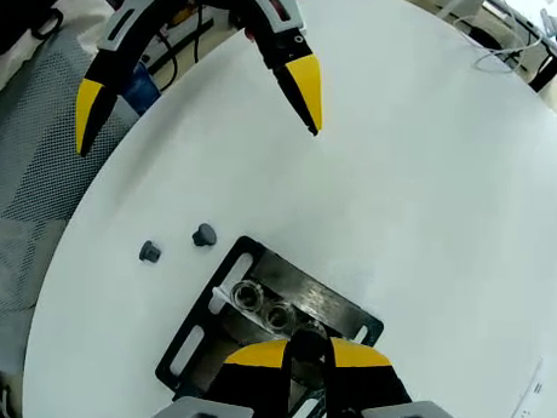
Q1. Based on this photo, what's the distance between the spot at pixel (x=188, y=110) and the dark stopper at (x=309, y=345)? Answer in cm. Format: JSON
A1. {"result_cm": 24.6}

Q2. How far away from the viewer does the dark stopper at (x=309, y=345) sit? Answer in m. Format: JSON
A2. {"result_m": 0.114}

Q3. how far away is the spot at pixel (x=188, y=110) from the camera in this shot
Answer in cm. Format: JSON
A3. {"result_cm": 24.9}

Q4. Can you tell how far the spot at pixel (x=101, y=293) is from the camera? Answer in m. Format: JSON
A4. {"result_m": 0.197}

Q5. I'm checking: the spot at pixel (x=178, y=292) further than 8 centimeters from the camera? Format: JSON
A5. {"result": true}

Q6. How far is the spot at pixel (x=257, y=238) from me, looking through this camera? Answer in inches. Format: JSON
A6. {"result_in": 8.1}

